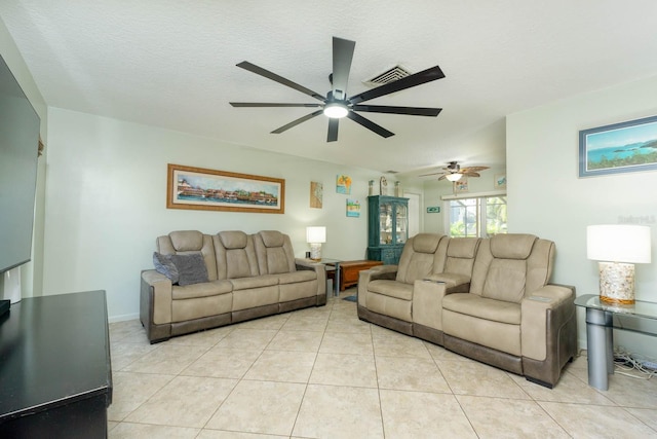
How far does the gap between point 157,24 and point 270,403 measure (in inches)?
97.3

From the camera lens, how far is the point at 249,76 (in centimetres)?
235

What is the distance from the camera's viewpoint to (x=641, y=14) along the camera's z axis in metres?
1.68

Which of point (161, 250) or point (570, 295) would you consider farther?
point (161, 250)

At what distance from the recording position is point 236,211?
427cm

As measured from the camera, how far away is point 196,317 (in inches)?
117

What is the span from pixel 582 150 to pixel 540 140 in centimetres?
37

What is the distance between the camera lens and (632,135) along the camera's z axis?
7.98 ft

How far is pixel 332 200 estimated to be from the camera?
550cm

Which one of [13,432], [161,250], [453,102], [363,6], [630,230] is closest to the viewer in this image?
[13,432]

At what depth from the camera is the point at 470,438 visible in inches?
60.4

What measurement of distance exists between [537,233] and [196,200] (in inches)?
160

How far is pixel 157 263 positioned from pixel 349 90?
8.70ft

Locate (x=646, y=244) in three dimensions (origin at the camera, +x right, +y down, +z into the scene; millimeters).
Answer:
(2227, 173, 2021)

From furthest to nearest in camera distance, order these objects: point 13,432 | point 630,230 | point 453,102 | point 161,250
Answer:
point 161,250, point 453,102, point 630,230, point 13,432

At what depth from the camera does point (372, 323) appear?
3365 millimetres

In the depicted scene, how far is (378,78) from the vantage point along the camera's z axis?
2332 millimetres

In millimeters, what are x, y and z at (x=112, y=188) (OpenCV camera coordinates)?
(-2511, -358, 3352)

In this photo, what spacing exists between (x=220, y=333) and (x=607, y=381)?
3256 mm

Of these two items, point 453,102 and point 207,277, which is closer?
point 453,102

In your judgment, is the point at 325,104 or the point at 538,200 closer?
the point at 325,104

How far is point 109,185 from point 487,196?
665cm

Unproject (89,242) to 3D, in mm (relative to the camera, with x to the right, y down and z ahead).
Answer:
(-2665, 252, 3221)
